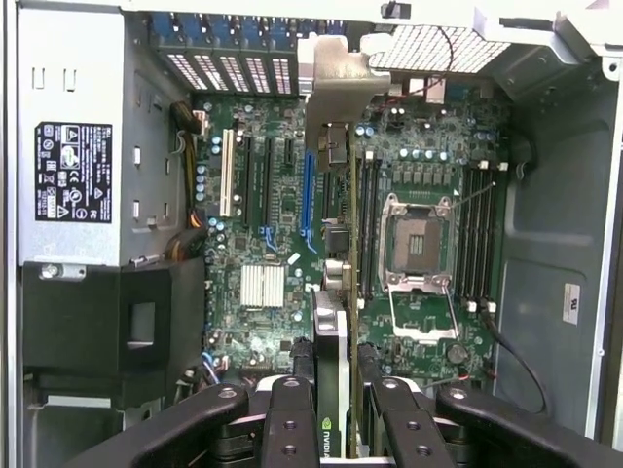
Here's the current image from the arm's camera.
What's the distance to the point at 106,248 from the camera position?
10.0 in
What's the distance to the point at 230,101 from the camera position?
15.4 in
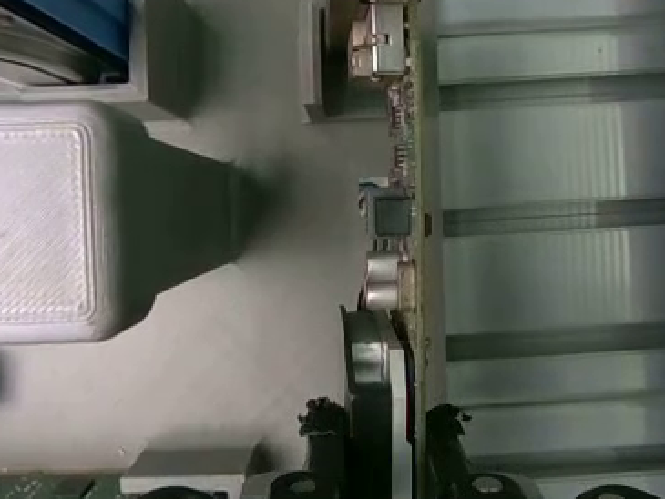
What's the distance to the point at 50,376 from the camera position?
9.1 in
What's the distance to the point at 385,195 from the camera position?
5.9 in
